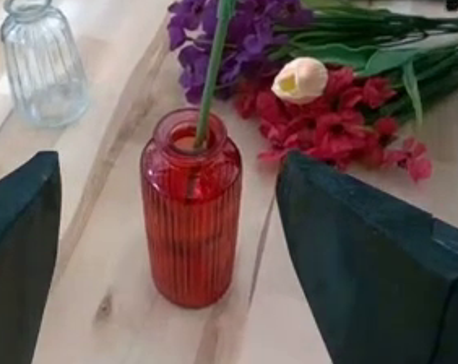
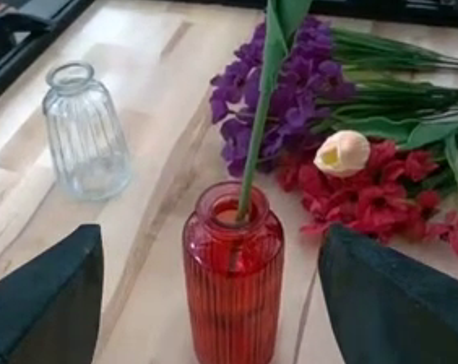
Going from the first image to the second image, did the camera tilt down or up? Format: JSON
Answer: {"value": "up"}
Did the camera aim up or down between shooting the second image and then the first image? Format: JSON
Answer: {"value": "down"}
